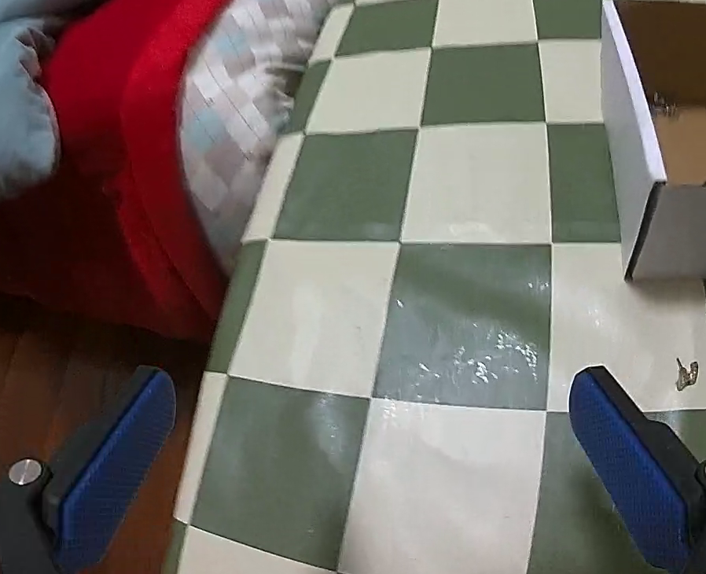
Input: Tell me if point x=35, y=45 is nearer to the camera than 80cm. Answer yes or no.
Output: yes
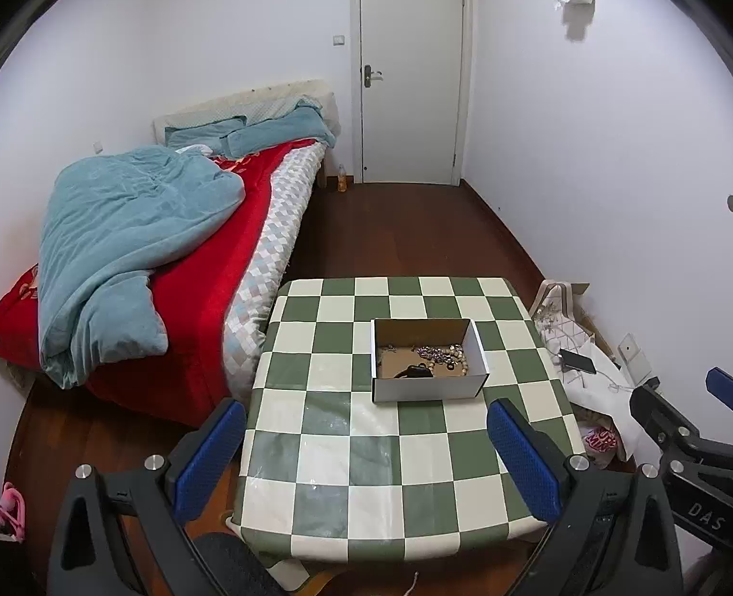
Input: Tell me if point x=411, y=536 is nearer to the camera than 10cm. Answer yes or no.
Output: no
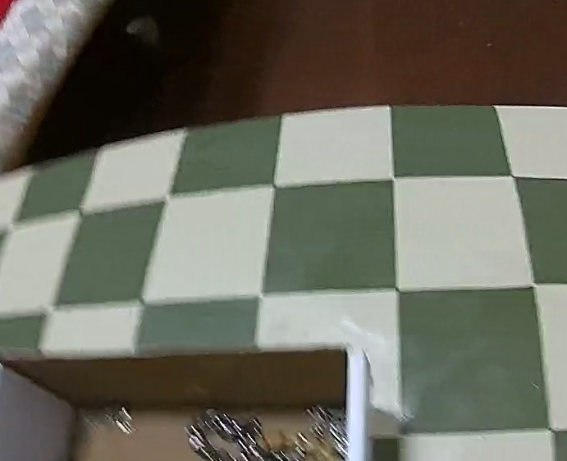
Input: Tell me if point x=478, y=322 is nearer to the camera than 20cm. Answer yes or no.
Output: no
